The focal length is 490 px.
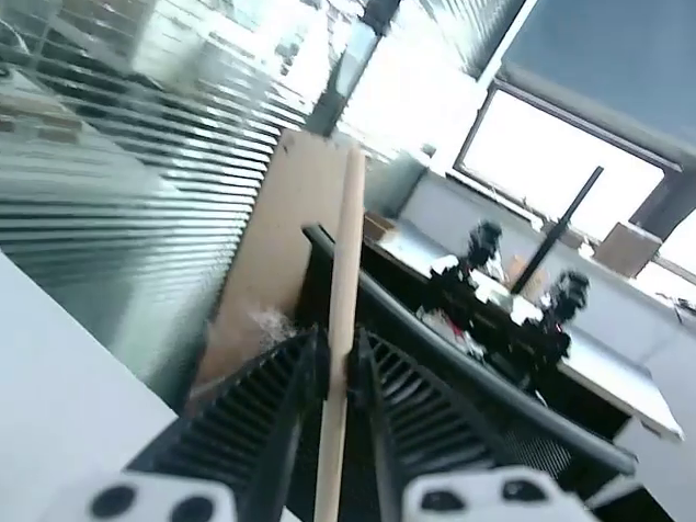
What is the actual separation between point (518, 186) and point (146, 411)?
181.9cm

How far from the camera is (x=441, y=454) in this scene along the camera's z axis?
3.42 inches

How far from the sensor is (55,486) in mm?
391

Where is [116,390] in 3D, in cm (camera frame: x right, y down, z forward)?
(-23.4, 13.1, 50.7)

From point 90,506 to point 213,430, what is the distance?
0.03 metres

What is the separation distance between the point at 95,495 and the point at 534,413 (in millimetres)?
504

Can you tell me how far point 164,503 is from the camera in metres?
0.07

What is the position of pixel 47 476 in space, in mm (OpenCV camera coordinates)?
(-237, 170, 395)

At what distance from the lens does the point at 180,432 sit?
0.301 ft

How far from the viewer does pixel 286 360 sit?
0.383ft

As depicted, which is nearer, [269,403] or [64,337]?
[269,403]

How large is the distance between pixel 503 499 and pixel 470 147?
2133 mm

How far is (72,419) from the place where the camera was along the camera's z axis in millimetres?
454

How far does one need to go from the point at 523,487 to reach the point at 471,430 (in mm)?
17

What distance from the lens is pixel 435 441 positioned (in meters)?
0.09

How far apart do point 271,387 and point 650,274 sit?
1.97 meters

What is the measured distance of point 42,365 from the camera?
0.49 metres

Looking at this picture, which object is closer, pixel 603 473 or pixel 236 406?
pixel 236 406

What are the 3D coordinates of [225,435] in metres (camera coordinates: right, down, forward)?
(-0.023, 0.032, 0.093)

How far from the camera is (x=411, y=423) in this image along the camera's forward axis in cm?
9.5

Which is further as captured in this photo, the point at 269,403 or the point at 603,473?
the point at 603,473
